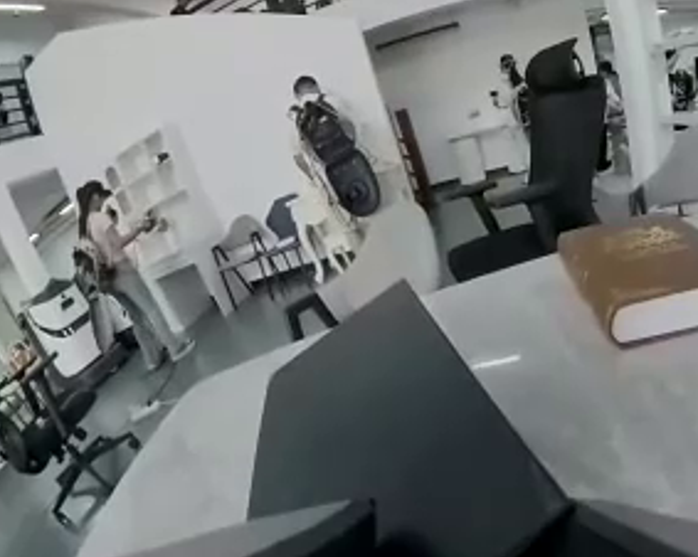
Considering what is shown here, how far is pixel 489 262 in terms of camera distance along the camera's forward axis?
4.513ft

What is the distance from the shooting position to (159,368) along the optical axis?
3319mm

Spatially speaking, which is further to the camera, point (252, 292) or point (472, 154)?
point (472, 154)

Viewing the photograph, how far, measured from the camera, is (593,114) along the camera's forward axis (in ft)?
3.301

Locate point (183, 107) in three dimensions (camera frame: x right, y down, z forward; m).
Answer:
(-1.693, -1.685, 3.680)

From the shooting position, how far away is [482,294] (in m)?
0.482

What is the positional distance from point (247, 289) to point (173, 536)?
401.4 centimetres

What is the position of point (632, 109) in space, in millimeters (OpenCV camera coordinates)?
(1770, -1203, 1903)

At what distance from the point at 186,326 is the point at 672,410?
14.465 ft

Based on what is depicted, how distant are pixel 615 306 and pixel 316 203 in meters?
3.246

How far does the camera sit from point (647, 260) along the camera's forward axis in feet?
0.973

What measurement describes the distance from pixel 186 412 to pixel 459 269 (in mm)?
1154

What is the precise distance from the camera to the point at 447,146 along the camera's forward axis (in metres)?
5.203

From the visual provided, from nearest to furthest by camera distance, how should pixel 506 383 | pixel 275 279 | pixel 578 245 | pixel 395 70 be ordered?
pixel 506 383 < pixel 578 245 < pixel 275 279 < pixel 395 70

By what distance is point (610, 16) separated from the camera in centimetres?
177.8

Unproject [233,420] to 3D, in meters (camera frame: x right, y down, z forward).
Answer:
(-0.147, 0.168, 0.450)

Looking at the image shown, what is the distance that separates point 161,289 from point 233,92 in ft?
6.770

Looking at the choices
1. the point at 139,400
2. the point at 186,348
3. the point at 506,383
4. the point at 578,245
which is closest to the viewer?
the point at 506,383

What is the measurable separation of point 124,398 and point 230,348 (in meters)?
1.055

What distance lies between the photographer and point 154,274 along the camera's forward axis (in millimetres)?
3970

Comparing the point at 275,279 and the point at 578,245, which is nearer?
the point at 578,245

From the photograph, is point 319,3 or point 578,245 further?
point 319,3

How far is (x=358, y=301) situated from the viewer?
1169mm
